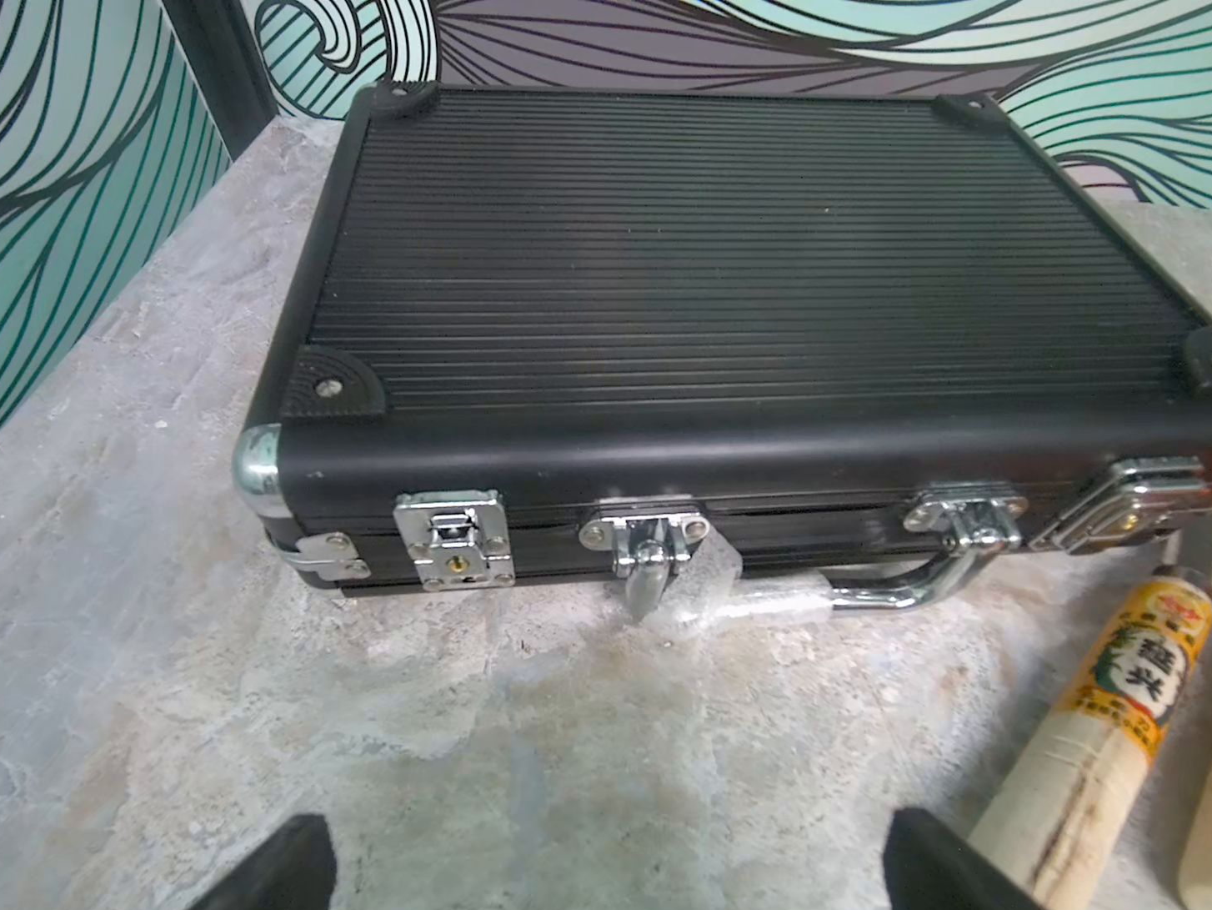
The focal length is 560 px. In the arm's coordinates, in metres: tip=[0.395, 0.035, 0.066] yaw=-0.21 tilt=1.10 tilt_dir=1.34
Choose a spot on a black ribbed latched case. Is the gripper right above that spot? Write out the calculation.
Black ribbed latched case: pixel (787, 310)
Spot straight below the gripper: (598, 868)
Offset right in the image ≈ 0.056 m
Offset up in the image ≈ 0.133 m
Image right, in the arm's axes = (cos(yaw), sin(yaw)) = (cos(-0.21), sin(-0.21)) = (0.978, -0.208)
Image up, in the arm's axes = (-sin(yaw), cos(yaw)) = (0.208, 0.978)
Move = offset right * image right + offset up * image up = 0.056 * (0.978, -0.208) + 0.133 * (0.208, 0.978) = (0.082, 0.118) m
Target = tip + move = (0.395, 0.035) + (0.082, 0.118) = (0.477, 0.153) m
Length of the move = sqrt(0.082^2 + 0.118^2) = 0.144 m
Lined up (within 0.02 m)? 0.144 >= 0.02, so no
